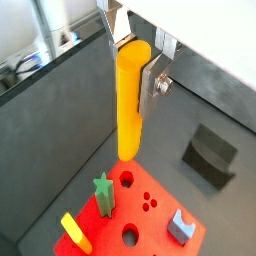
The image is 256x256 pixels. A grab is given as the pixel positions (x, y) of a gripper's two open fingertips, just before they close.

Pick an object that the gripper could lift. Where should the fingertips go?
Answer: [[90, 198], [118, 187]]

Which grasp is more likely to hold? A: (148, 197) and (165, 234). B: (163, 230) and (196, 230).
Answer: B

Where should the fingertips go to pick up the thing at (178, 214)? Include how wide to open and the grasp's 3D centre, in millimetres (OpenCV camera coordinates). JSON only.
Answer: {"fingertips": [[173, 240], [183, 220]], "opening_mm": 38, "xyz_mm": [110, 155, 317]}

